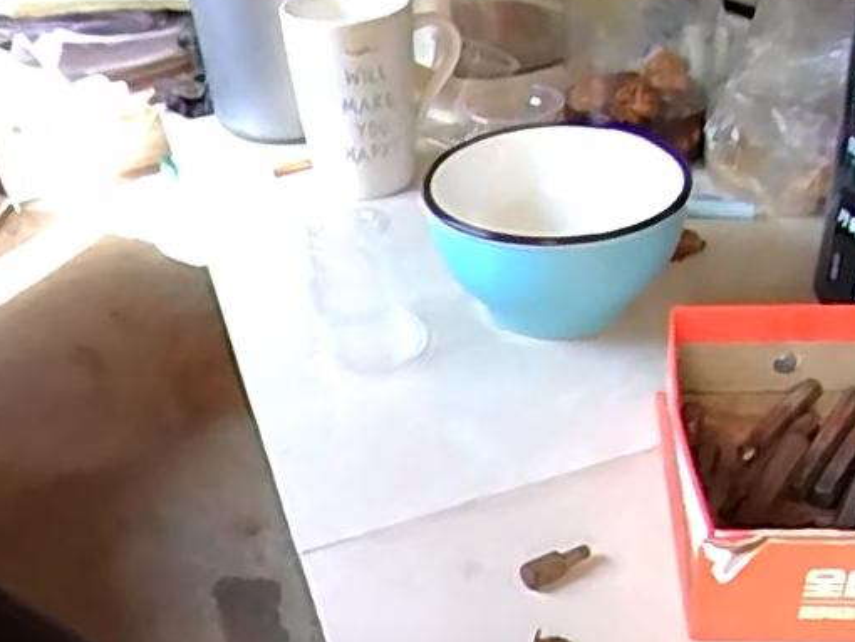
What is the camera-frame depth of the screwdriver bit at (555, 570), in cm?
40.9
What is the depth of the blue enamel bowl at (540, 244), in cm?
56.0
